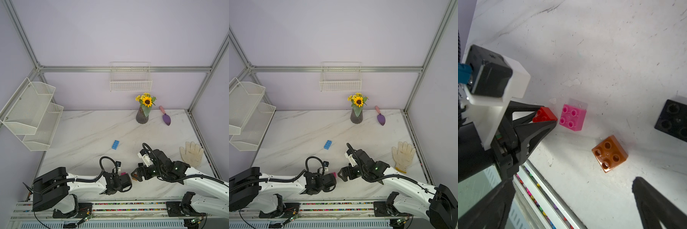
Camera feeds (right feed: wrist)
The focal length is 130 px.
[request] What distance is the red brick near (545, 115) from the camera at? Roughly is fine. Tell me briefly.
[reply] Maybe 0.22 m.
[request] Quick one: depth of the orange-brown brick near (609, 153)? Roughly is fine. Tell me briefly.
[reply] Close to 0.16 m.
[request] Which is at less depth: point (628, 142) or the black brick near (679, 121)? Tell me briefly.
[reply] Looks like the black brick near (679, 121).
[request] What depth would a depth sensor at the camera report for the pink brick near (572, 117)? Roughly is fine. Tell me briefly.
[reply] Depth: 0.19 m.
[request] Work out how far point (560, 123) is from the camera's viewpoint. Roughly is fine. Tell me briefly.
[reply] Around 0.20 m.
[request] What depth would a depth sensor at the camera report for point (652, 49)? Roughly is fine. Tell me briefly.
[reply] 0.16 m from the camera.
